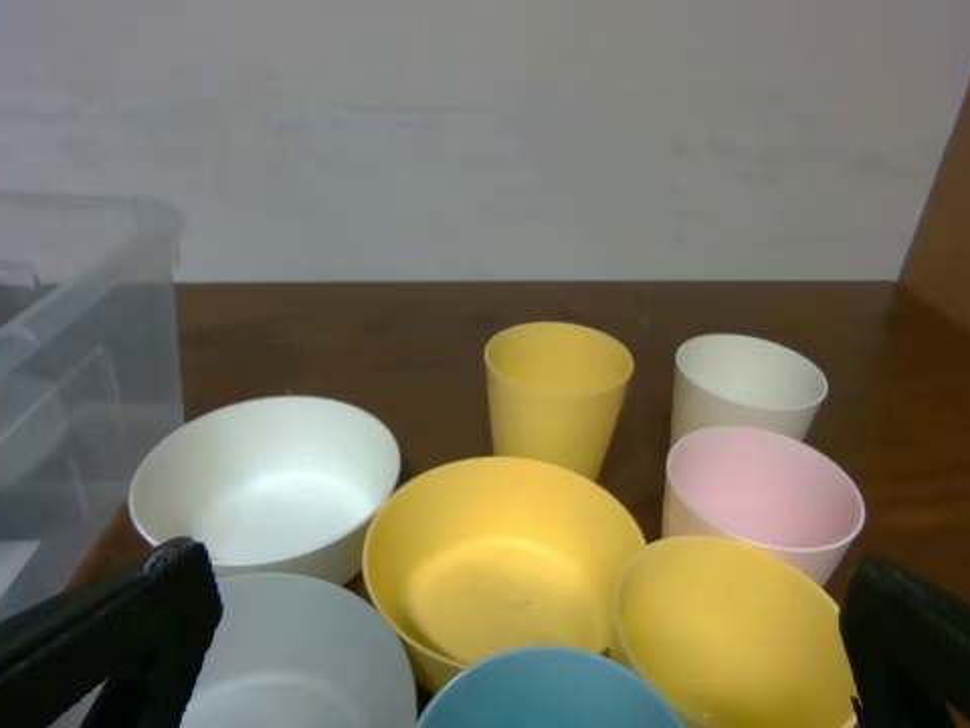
Prompt: Is the yellow bowl at (500,544) right of the gripper or left of it?
A. left B. right
Response: A. left

Prompt: How far in front of the end effector tip, along its axis, is the light blue cup at (540,686)?
A. 6.4 cm B. 9.0 cm
Response: A. 6.4 cm

Prompt: Could you estimate how far the white bowl at (267,482) is from the camera?
A. 24.5 cm B. 35.6 cm C. 51.6 cm
Response: B. 35.6 cm

Prompt: Test item: indicate whether the white bowl at (267,482) is located left or right of the gripper.
A. right B. left
Response: B. left

